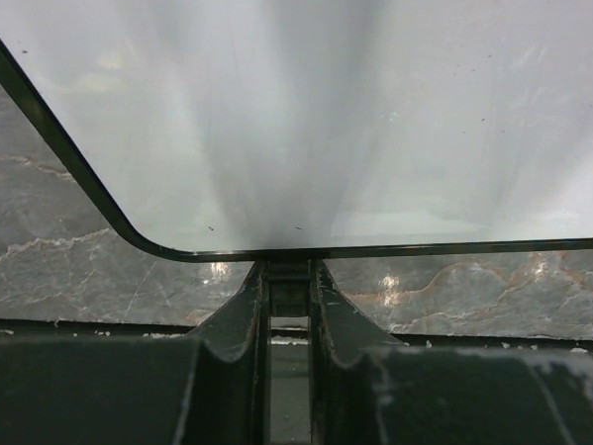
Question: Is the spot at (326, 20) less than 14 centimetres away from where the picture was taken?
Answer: Yep

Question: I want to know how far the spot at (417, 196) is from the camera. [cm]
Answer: It's roughly 10.9 centimetres from the lens.

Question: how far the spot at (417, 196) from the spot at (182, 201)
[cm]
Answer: About 6.6 centimetres.

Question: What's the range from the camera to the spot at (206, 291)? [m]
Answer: Roughly 0.158 metres.

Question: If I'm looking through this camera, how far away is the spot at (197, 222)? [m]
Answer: That's 0.115 metres.

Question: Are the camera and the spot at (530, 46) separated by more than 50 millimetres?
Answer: Yep

